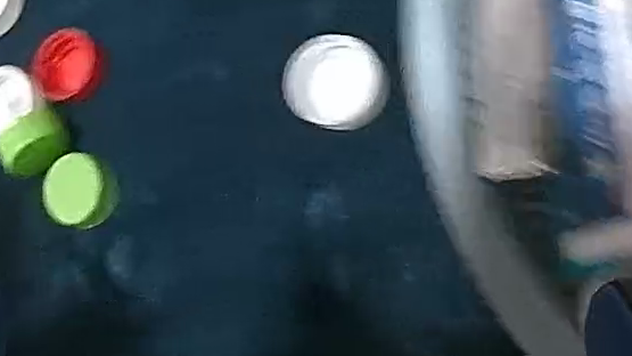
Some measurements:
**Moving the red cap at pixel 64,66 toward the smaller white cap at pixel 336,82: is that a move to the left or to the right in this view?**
right

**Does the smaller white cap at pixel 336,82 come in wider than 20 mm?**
yes

